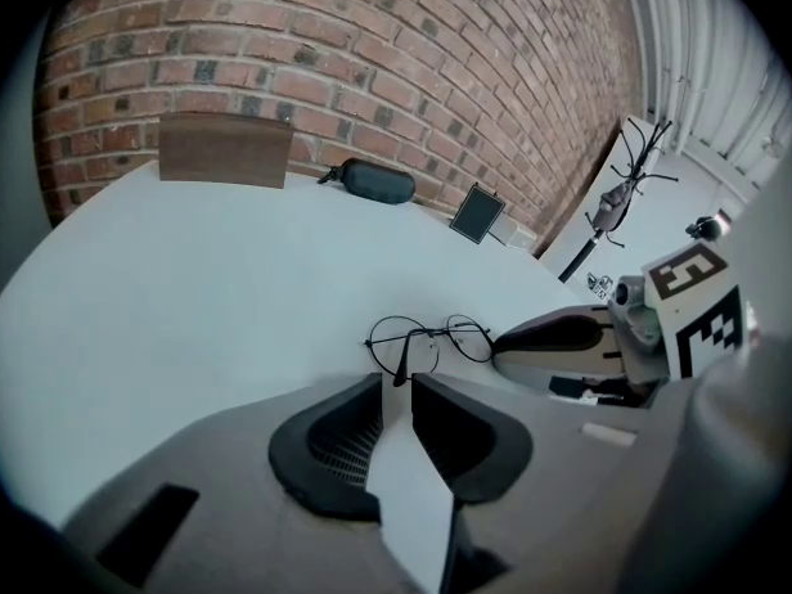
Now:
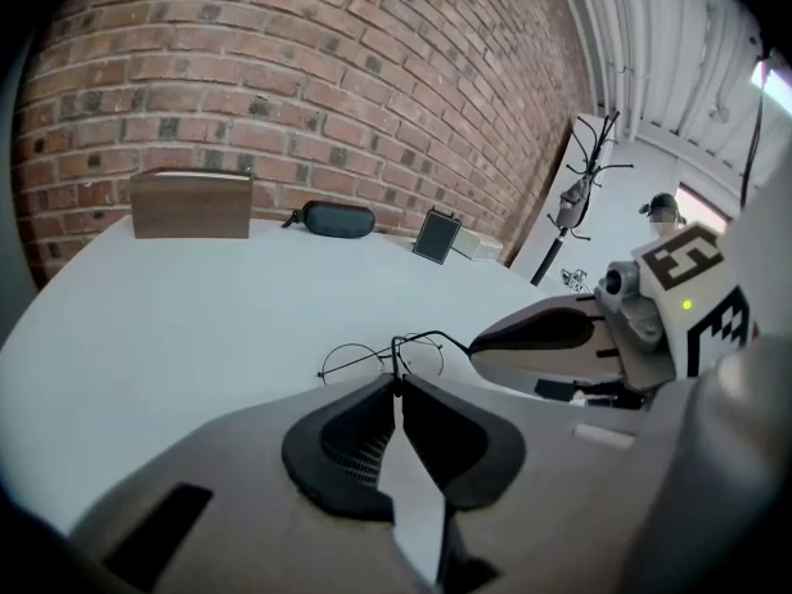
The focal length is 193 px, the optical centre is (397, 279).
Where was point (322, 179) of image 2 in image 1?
[364, 138]
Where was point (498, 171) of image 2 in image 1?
[542, 158]
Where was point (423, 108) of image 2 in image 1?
[476, 80]
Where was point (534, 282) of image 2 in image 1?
[561, 278]
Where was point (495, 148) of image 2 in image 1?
[543, 134]
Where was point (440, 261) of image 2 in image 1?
[477, 241]
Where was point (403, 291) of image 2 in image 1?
[442, 264]
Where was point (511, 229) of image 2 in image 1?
[544, 222]
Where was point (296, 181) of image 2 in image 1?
[336, 137]
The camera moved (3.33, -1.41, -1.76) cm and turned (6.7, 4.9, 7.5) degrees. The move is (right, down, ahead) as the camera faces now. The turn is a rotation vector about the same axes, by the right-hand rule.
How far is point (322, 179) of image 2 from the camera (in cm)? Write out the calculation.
Match in image 1: (364, 138)
Lens distortion: too large to triangulate
Estimated depth ≈ 39.9 cm
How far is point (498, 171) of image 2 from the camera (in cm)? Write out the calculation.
Match in image 1: (542, 158)
Lens distortion: too large to triangulate
Estimated depth ≈ 73.9 cm
